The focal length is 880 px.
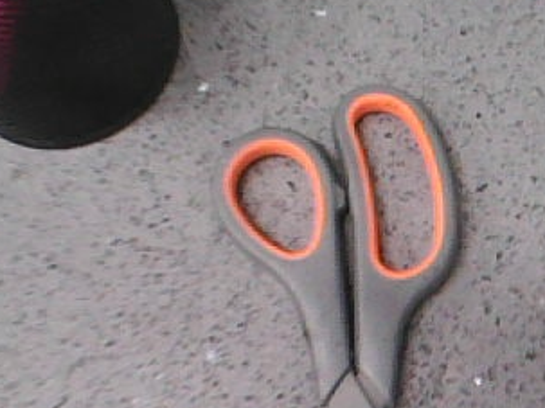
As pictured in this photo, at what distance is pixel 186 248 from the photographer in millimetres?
290

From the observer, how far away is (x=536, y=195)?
0.935 ft

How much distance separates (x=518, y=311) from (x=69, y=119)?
0.157 m

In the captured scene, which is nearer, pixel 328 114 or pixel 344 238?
pixel 344 238

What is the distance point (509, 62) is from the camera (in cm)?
30.3

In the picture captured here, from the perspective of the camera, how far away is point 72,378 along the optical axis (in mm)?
278

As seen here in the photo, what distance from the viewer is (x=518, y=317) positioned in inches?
10.67

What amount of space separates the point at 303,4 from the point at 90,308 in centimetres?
13.0

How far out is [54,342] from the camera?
28.3cm

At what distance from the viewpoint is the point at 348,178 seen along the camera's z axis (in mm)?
283

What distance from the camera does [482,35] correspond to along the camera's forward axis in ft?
1.009

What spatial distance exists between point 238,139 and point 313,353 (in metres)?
0.075

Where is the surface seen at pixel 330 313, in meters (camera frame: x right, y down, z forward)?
(0.018, 0.033, 0.266)

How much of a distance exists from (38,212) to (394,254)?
121 millimetres

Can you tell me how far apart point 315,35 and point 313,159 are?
0.179 ft

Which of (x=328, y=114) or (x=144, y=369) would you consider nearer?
(x=144, y=369)

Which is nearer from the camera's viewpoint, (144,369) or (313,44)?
(144,369)

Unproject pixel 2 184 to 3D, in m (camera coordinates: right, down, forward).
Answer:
(-0.093, -0.007, 0.307)

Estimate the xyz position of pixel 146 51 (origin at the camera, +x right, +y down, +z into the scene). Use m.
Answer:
(-0.041, -0.050, 0.294)

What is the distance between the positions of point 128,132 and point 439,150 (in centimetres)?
10.7

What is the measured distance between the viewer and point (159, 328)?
0.923 ft
